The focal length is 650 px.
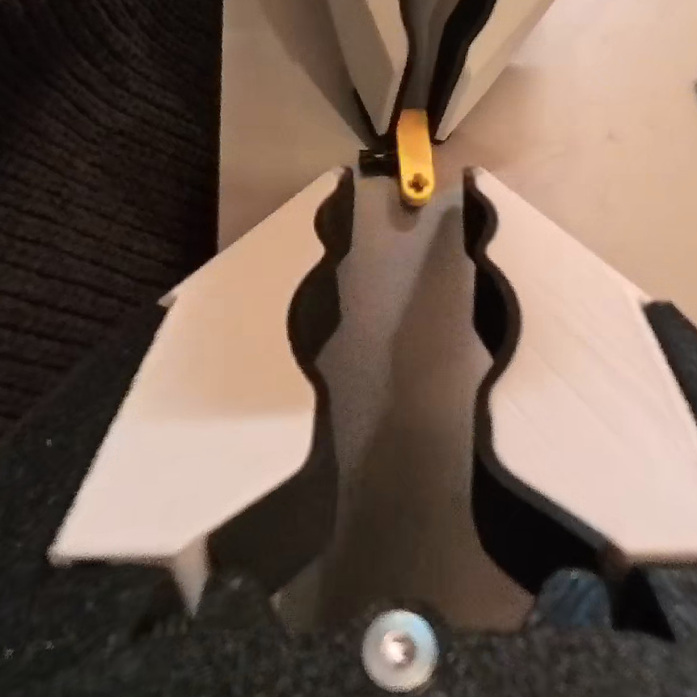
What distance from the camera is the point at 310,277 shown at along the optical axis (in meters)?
0.101

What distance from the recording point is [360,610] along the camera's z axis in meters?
0.156

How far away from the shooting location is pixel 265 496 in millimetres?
72

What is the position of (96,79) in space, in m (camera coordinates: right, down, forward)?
(-0.059, -0.065, 0.153)

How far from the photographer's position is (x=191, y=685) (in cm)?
5.7

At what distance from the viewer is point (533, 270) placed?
9.9 centimetres

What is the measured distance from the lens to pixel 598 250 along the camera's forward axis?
154mm

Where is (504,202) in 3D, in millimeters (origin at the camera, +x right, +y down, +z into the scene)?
(29, -28, 115)

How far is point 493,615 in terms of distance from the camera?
15.5 cm

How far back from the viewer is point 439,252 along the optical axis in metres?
0.156

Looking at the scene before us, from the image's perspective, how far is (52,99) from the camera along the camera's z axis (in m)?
0.147

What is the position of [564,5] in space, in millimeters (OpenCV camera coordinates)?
(57, -91, 154)
